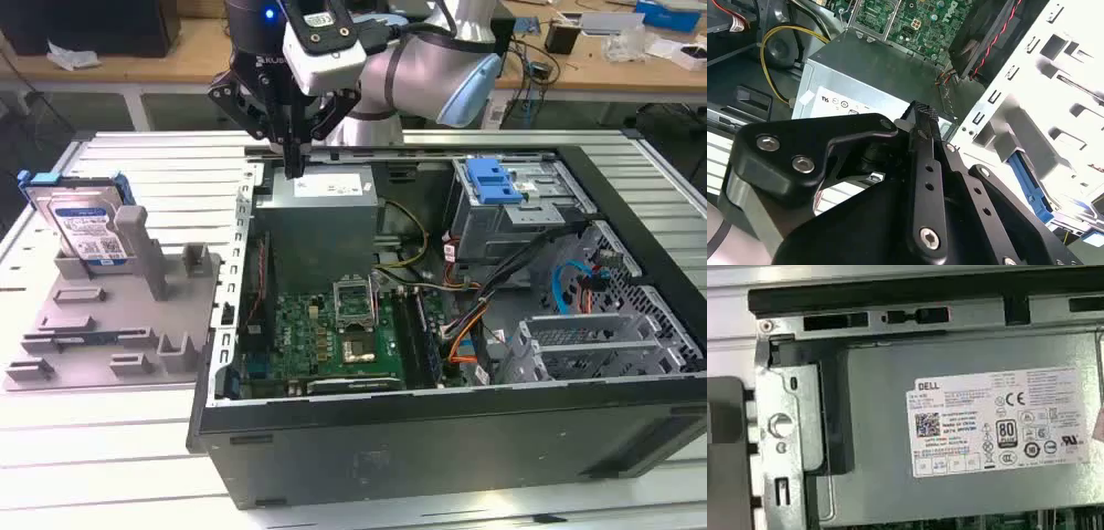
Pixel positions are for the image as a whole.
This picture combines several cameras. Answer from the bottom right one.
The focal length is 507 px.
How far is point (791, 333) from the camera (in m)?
0.210
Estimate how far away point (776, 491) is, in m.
0.204
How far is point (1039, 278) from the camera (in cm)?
21.1
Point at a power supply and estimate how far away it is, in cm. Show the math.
Position in the image: (965, 429)
Endpoints: (956, 333), (970, 513)
Size in pixels = √((970 − 956)² + (513 − 333)²) = 181 px
Actual size ≈ 7.8 cm
Distance from the camera = focal length × actual size / size in pixels = 507 × 7.8 / 181 = 21.8 cm
